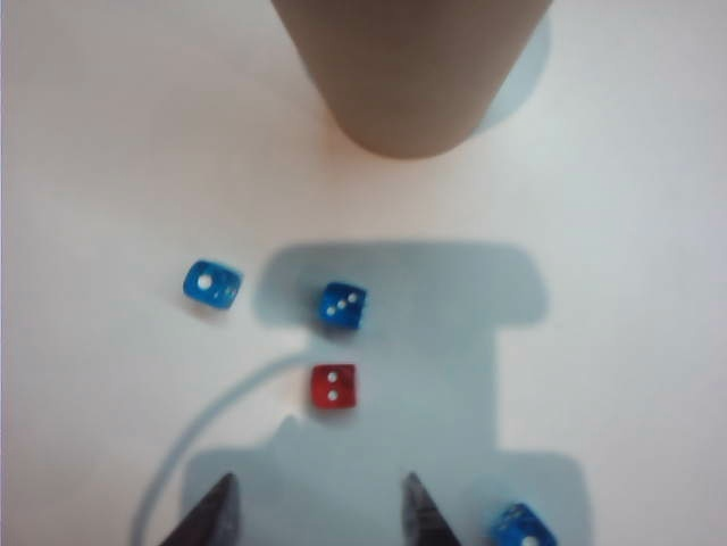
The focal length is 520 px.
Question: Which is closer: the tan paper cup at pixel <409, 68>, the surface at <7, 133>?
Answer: the tan paper cup at pixel <409, 68>

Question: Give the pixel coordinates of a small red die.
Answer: <333, 387>

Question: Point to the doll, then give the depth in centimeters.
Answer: I'd need a view that shows the doll, and this one doesn't.

